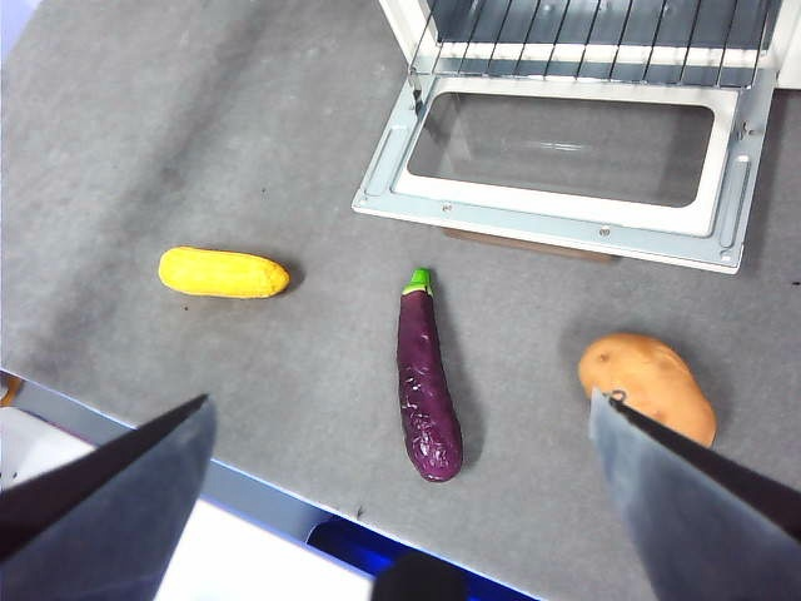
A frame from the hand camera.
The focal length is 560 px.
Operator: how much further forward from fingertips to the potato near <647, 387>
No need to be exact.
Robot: 18 cm.
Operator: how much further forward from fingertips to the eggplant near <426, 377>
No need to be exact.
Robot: 24 cm.
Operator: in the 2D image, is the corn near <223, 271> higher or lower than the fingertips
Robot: Higher.
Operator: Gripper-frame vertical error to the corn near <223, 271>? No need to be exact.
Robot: 8 cm down.
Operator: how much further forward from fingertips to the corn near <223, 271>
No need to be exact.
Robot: 36 cm.
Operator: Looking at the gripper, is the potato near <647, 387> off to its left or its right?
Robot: Right.
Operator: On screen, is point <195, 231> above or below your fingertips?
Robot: Above.
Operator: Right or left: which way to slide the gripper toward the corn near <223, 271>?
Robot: Left.
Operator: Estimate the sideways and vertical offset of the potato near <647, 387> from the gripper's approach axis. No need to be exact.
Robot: 14 cm to the right; 10 cm down.
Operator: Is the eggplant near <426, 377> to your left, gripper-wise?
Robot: No.
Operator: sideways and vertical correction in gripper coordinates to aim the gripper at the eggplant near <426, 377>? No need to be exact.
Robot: 1 cm to the right; 13 cm down.
